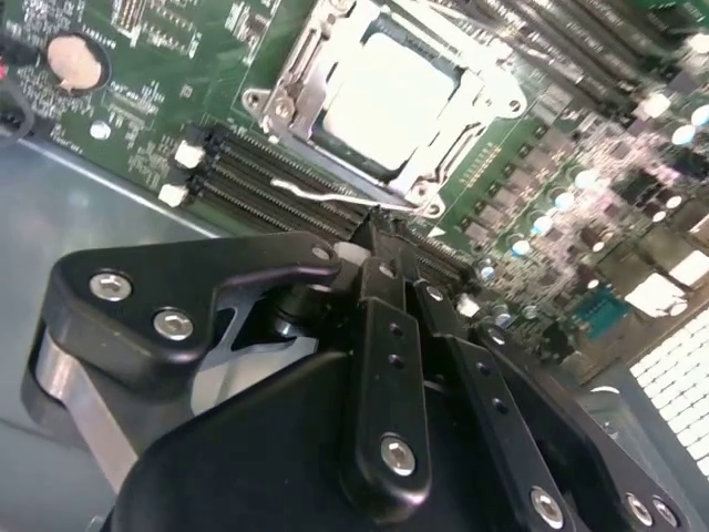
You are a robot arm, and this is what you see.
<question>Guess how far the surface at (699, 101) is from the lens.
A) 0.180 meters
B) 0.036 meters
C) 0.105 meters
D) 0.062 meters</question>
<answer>A)</answer>
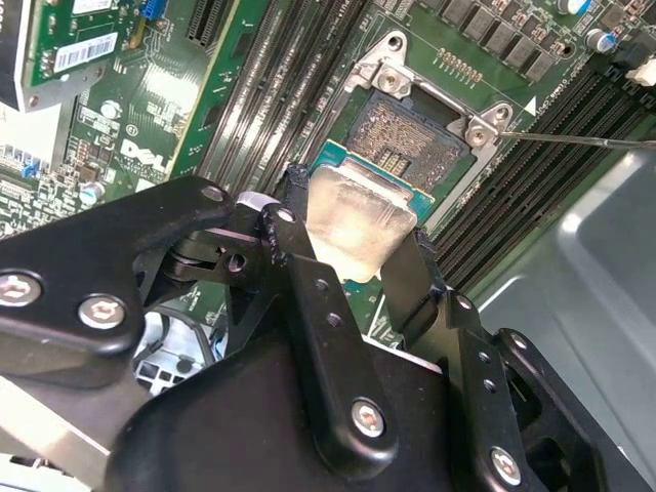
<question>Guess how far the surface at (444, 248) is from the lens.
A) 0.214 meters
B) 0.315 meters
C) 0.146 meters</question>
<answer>A)</answer>
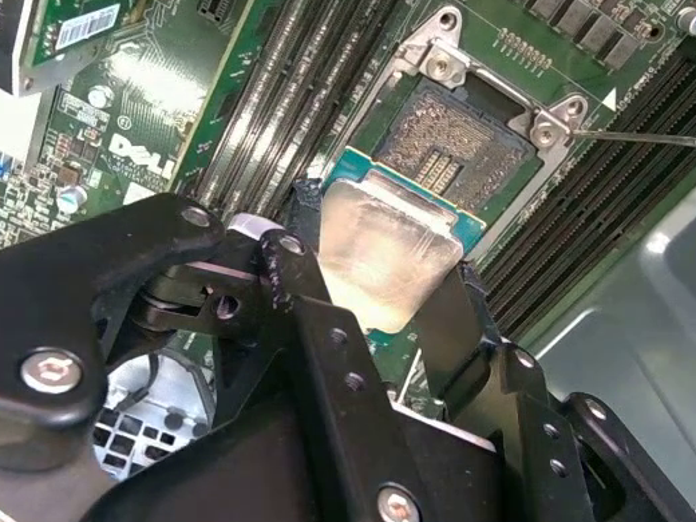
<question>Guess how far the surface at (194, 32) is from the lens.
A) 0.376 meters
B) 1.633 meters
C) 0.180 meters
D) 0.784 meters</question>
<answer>C)</answer>
